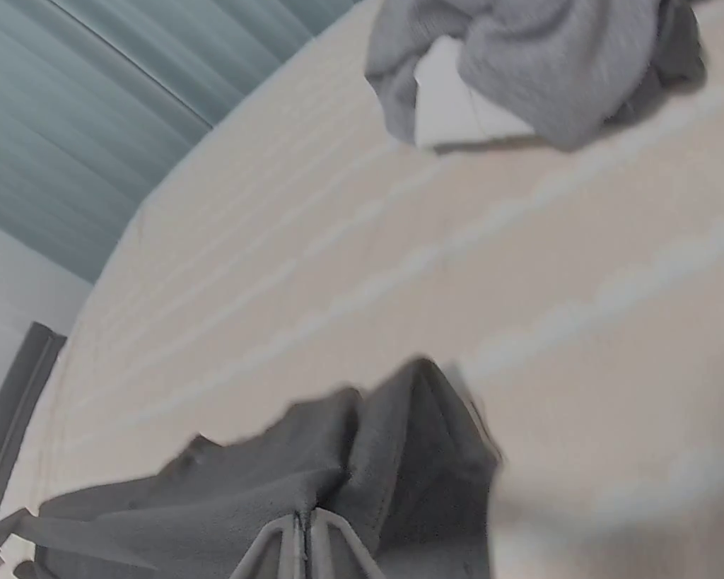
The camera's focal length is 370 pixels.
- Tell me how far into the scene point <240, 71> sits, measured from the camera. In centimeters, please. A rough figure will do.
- 130 centimeters
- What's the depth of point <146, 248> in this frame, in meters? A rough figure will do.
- 0.77 meters
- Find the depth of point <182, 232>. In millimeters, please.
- 615 millimeters
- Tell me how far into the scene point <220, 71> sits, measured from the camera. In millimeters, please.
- 1296 millimeters
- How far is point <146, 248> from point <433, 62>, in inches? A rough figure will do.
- 30 inches
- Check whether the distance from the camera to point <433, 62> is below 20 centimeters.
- no
